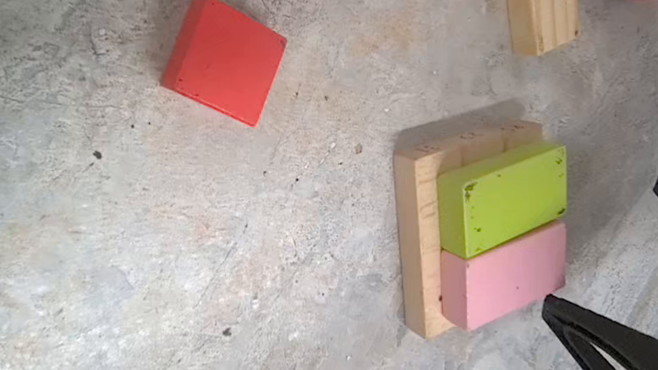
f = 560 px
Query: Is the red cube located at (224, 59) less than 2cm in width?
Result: nope
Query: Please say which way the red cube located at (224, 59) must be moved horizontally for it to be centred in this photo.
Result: right
